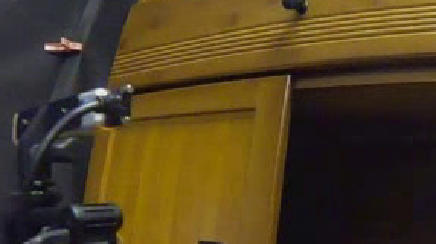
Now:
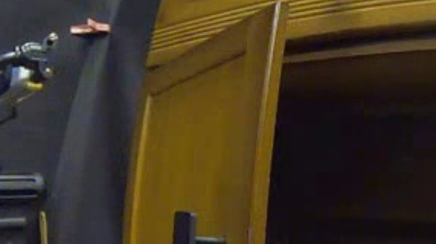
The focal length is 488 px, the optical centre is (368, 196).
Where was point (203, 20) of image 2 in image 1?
[160, 49]
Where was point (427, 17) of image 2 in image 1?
[361, 53]
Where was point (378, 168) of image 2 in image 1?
[327, 194]
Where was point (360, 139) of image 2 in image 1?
[311, 165]
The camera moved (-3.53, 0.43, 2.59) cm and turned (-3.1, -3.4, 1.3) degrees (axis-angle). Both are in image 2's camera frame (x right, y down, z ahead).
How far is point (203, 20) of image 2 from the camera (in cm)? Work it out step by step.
In image 1: (160, 49)
Lens distortion: too large to triangulate
Depth ≈ 49.9 cm
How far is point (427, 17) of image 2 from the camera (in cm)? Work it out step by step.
In image 1: (361, 53)
Lens distortion: too large to triangulate
Depth ≈ 38.8 cm
